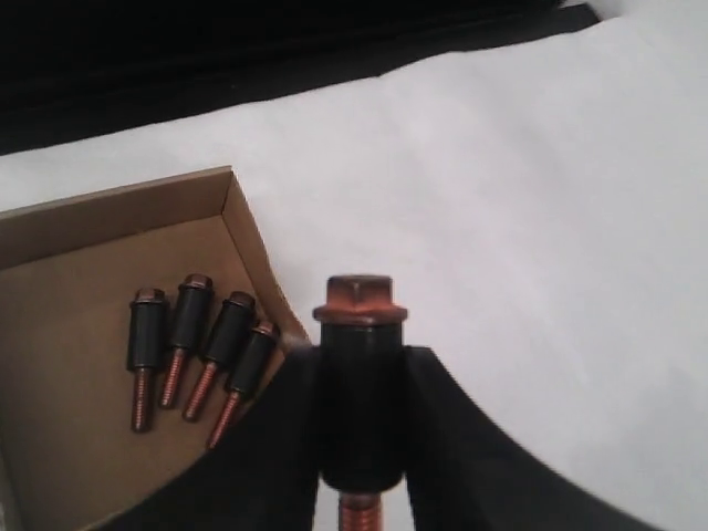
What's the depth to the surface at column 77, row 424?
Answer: 27.2 cm.
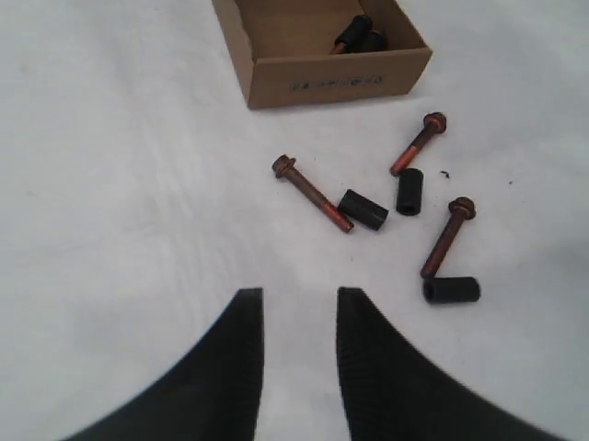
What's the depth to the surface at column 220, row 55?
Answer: 38.7 cm.
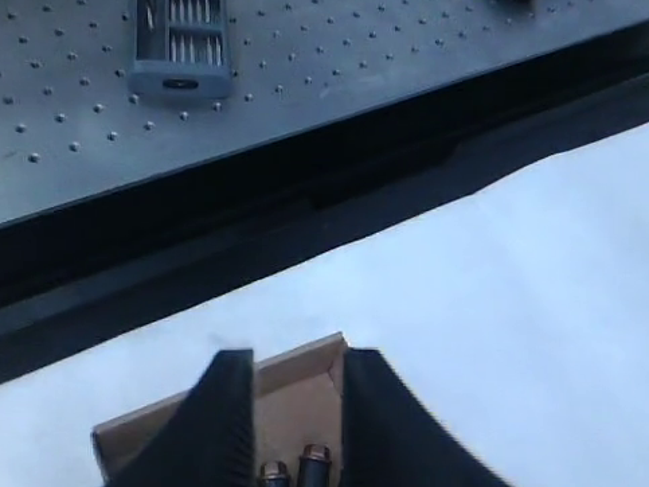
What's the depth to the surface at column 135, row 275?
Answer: 41.4 cm.
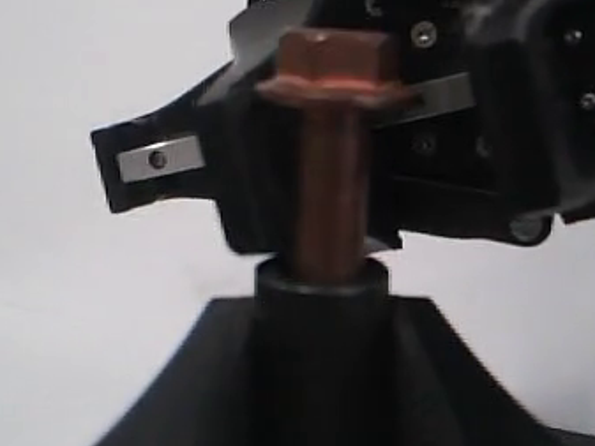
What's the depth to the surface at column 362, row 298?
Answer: 10.4 cm.
